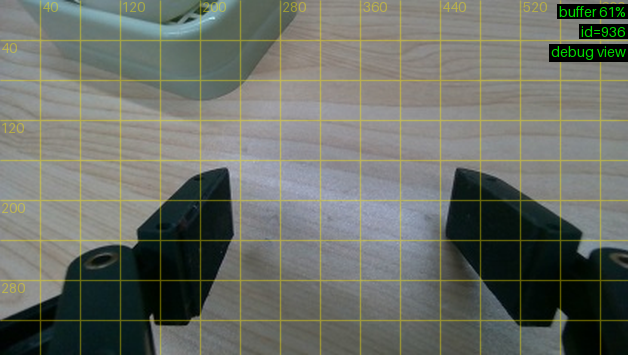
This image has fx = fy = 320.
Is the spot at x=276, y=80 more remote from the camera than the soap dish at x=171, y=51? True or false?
true

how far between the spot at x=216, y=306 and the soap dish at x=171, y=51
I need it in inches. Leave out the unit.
3.9

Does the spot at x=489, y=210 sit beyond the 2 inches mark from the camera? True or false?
true

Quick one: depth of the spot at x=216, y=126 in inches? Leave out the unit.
5.5

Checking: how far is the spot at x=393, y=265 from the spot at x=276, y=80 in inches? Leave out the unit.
3.8

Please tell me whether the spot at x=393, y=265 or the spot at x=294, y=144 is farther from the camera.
spot at x=294, y=144

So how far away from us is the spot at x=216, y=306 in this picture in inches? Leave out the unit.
4.0

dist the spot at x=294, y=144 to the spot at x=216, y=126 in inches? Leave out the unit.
1.4

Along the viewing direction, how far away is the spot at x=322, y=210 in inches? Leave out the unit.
4.5

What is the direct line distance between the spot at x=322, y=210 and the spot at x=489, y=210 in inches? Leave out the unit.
2.2

